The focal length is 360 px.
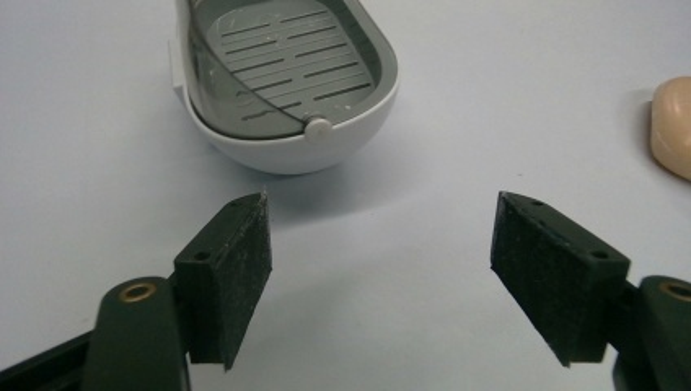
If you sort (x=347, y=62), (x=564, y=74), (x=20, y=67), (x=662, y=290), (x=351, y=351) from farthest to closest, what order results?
1. (x=564, y=74)
2. (x=20, y=67)
3. (x=347, y=62)
4. (x=351, y=351)
5. (x=662, y=290)

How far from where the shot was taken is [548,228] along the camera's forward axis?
0.080m

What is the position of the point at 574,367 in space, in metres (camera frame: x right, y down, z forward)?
(0.089, 0.067, 0.137)

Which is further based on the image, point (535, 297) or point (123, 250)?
point (123, 250)

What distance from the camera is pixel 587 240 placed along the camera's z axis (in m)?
0.074

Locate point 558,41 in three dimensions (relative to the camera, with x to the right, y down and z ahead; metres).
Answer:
(0.168, -0.122, 0.277)

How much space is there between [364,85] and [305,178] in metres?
0.055

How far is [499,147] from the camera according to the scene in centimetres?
20.1

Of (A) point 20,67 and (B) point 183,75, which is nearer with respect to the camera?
(B) point 183,75

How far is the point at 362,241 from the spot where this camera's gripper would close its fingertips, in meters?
0.046

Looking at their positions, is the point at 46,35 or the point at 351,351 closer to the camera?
the point at 351,351

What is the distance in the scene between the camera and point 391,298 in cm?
14.5

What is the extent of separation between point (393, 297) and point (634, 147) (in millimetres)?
184

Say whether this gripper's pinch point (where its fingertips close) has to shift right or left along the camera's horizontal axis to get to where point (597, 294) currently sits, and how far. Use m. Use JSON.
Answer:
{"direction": "right", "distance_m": 0.039}

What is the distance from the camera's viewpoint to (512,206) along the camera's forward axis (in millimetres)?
92

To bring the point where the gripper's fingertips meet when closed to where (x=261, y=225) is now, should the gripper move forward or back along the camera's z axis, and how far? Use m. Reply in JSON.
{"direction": "back", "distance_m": 0.021}

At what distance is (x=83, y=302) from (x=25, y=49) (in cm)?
17.1

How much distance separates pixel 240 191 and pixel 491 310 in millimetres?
122

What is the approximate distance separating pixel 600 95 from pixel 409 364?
0.228m

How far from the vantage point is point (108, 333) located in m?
0.056

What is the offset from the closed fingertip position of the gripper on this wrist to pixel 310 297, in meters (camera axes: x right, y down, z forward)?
(-0.024, 0.033, 0.028)

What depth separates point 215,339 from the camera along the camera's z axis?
70 mm

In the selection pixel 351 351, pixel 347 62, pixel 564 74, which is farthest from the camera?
pixel 564 74

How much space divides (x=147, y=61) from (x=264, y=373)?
19.1cm

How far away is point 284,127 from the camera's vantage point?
0.391 feet

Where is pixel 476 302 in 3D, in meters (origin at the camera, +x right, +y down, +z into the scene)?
(0.055, 0.044, 0.147)

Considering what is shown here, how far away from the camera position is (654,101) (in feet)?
0.722
